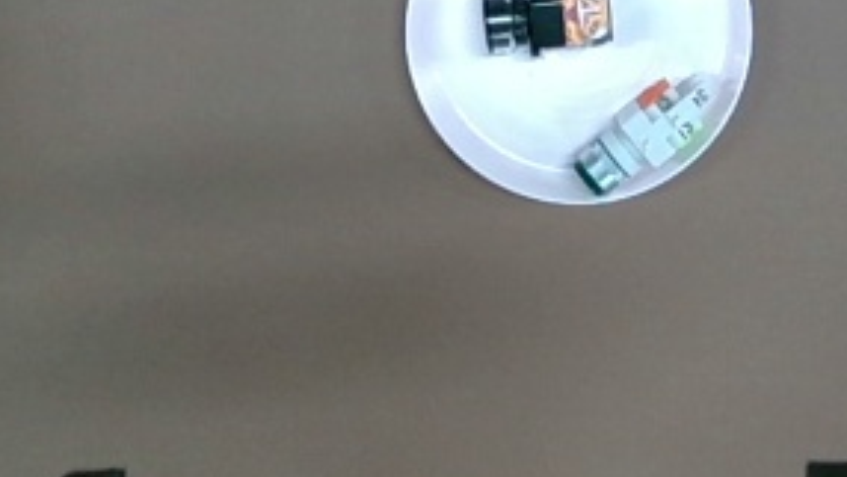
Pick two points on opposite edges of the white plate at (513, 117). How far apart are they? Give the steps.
Actual size: about 18.5 cm
Edge pixels: (407, 31), (750, 31)
Apparent size = 750 - 407 = 343 px
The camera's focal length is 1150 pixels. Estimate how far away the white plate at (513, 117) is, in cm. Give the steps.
Depth = focal length * actual size / apparent size = 1150 * 18.5 / 343 = 62.0 cm
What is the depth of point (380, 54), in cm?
63.0
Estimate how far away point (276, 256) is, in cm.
64.2
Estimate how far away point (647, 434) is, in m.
0.653
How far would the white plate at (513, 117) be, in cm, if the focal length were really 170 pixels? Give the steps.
Depth = focal length * actual size / apparent size = 170 * 18.5 / 343 = 9.2 cm
